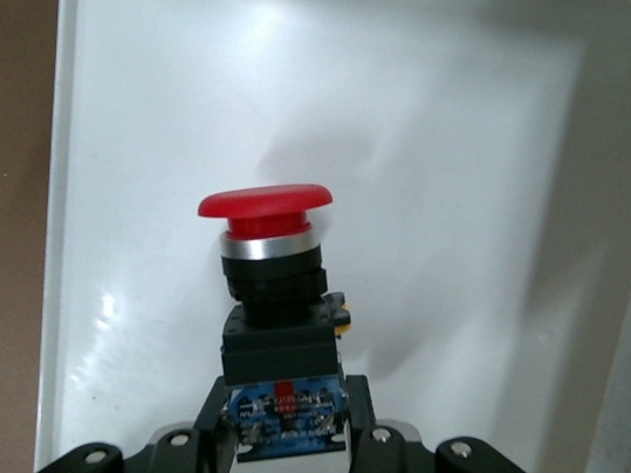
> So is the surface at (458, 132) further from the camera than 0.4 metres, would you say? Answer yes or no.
No
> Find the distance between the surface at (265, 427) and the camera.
Approx. 0.133 metres
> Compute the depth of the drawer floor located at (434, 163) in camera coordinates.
Approx. 0.250 metres
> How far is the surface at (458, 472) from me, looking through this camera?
Approx. 0.101 metres
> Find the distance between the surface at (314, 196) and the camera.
Approx. 0.143 metres
